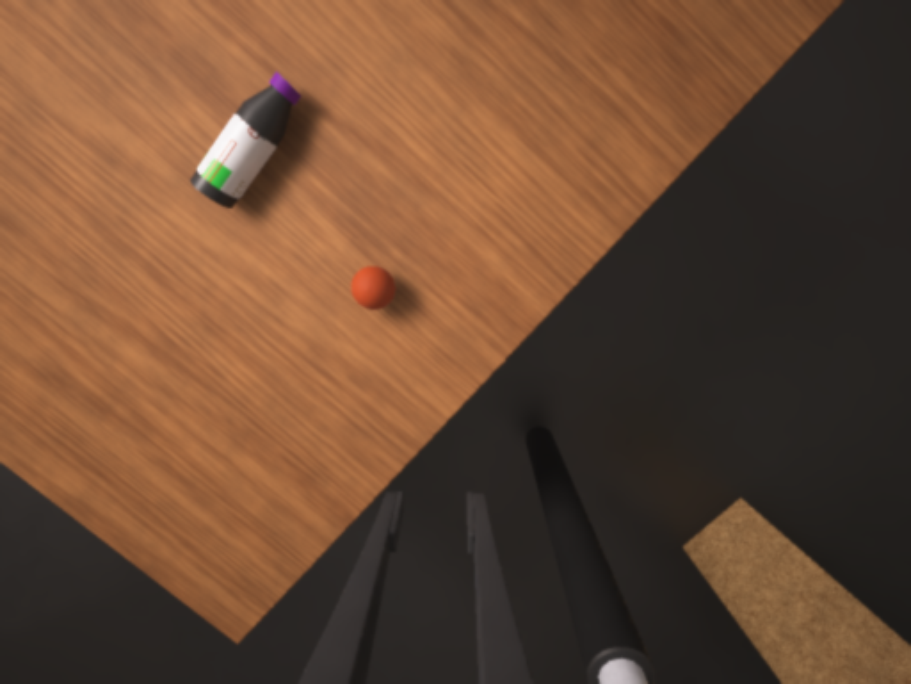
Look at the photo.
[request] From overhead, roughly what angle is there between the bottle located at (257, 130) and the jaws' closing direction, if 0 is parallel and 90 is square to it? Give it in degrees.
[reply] 49
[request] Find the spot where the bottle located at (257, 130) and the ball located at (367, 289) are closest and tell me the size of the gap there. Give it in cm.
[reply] 15.7
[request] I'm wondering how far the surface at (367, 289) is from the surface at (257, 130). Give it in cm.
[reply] 19.9
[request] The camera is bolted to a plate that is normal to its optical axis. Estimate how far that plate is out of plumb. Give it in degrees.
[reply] 79
